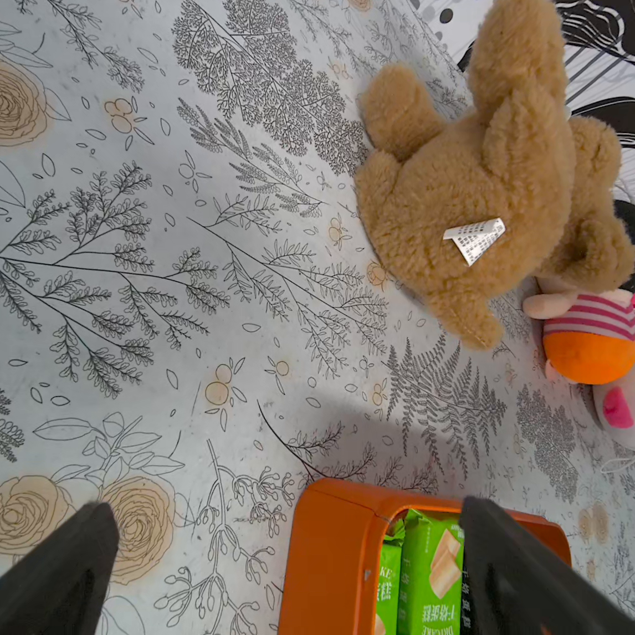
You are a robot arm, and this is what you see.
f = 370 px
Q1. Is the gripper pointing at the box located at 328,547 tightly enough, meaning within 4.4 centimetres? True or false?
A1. False.

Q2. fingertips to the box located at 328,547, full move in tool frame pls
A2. 2.3 centimetres to the right, 9.3 centimetres down, 5.0 centimetres forward.

